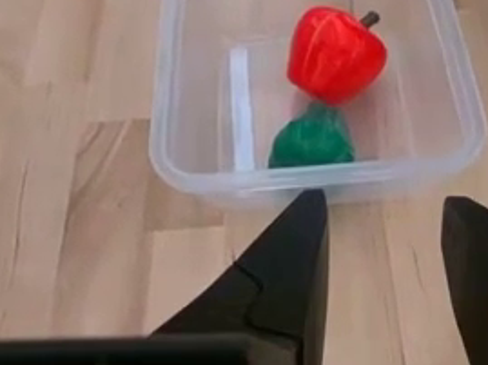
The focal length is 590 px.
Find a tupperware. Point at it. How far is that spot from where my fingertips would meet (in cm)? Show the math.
Where the fingertips would meet: at (381, 221), depth ~ 10.9 cm
Tupperware: at (184, 60), depth ~ 34.2 cm
Forward = object depth - fingertip depth = 34.2 - 10.9 = 23.3 cm
Right of the fingertips ~ -9.2 cm
Down from the fingertips ~ -5.4 cm
Distance = sqrt(forward**2 + right**2 + down**2) = sqrt(23.3**2 + (-9.2)**2 + (-5.4)**2) = 25.6 cm
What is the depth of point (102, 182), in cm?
35.5
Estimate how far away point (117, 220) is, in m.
0.342
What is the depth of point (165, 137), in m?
0.289
